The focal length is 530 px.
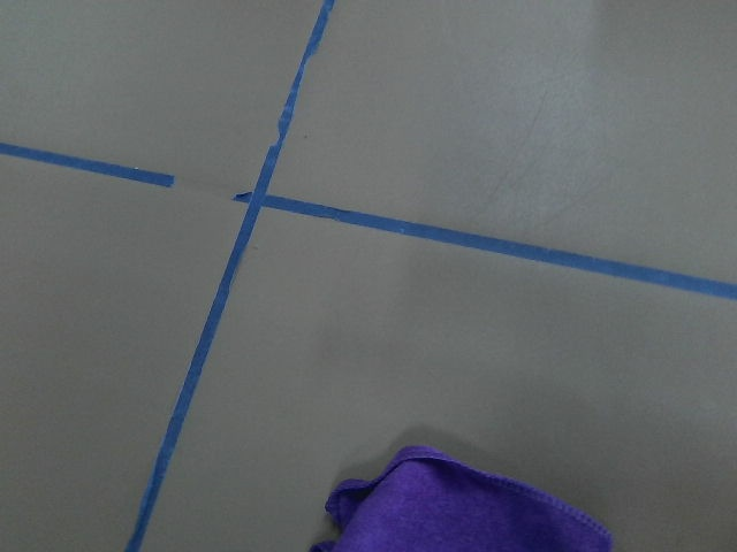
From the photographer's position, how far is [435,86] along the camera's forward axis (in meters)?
0.400

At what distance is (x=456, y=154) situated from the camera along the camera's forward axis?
38.0cm

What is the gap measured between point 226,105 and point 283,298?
6.73 inches

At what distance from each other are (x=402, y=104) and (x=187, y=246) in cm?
19.2

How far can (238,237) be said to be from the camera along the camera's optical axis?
1.265 ft

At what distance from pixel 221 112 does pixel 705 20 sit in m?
0.367

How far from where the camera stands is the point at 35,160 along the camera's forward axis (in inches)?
17.17

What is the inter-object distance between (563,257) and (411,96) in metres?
0.164

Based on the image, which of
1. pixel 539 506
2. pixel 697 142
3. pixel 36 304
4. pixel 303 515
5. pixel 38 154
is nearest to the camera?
pixel 539 506

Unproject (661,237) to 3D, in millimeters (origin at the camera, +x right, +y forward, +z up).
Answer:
(187, 341, 24)

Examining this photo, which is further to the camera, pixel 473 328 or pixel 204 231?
pixel 204 231

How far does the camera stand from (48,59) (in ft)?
1.538

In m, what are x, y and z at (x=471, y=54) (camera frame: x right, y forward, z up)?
(0.077, 0.404, 0.167)

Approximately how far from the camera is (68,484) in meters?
0.349

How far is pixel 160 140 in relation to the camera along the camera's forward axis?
42.2cm

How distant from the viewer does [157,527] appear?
0.332 meters

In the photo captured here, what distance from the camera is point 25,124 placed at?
17.69 inches

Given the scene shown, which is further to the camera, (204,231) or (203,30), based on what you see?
(203,30)

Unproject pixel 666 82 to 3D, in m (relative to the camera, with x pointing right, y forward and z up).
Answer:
(0.208, 0.373, 0.135)

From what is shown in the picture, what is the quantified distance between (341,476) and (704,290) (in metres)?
0.251

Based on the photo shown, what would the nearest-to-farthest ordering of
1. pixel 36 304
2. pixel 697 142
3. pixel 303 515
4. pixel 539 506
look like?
1. pixel 539 506
2. pixel 303 515
3. pixel 697 142
4. pixel 36 304

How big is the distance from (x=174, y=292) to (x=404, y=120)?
8.25 inches

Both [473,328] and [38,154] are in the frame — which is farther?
[38,154]
